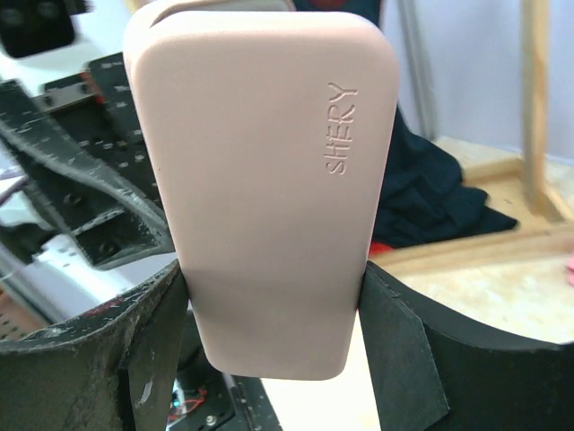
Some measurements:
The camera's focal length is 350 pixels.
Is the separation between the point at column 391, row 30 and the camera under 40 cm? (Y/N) N.
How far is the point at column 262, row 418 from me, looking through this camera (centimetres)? 49.8 cm.
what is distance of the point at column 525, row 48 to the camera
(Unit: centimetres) 46.8 cm.
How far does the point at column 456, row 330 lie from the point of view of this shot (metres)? 0.074 m.
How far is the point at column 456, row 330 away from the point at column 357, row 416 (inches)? 17.6 in.
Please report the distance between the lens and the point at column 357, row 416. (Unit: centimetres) 45.1 cm.
